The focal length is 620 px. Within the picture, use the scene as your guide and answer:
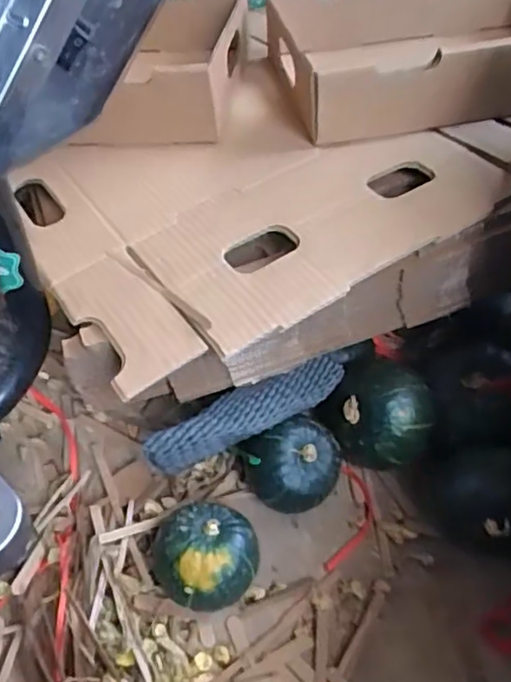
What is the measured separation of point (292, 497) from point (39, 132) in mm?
305

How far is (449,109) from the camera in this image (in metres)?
0.565

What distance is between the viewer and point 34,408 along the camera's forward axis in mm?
523

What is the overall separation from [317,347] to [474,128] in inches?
10.60

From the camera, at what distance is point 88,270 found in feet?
1.572

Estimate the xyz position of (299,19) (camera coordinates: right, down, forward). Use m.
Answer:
(0.049, -0.358, 0.684)

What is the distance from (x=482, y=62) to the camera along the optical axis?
53.5 centimetres

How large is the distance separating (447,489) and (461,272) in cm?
16.9

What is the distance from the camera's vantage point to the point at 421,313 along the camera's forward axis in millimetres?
497

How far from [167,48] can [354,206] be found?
0.381 m

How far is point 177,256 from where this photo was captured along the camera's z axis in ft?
1.561

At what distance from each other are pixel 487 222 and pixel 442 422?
0.535 ft

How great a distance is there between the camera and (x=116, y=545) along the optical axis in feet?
1.455

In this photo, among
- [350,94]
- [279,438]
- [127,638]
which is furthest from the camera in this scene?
[350,94]

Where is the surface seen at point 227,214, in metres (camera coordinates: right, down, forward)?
(-0.023, -0.103, 0.506)

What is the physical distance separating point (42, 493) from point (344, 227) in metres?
0.312

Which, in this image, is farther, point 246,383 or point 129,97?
point 129,97

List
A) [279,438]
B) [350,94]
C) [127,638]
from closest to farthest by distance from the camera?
[127,638] < [279,438] < [350,94]

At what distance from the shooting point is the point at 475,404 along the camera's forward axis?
0.497m

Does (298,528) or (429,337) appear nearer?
(298,528)

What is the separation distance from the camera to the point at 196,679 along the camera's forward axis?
0.413 meters

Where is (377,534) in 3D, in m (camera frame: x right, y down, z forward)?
(0.095, 0.150, 0.486)

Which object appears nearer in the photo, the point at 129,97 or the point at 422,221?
the point at 422,221
